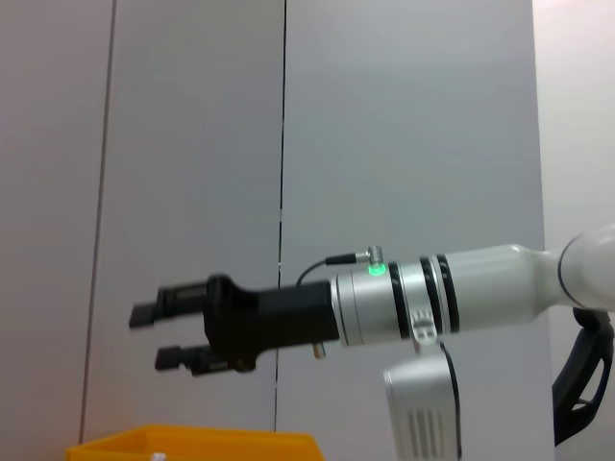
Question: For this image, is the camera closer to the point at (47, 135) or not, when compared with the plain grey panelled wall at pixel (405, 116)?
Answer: Yes.

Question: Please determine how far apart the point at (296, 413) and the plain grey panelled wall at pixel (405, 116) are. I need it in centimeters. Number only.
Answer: 50

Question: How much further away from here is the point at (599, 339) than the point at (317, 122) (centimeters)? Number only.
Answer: 92

